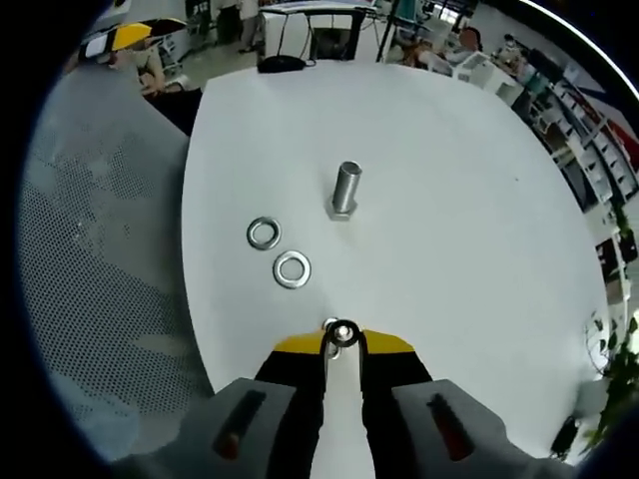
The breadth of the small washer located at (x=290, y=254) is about 3cm.
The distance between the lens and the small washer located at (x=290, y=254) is 20cm.
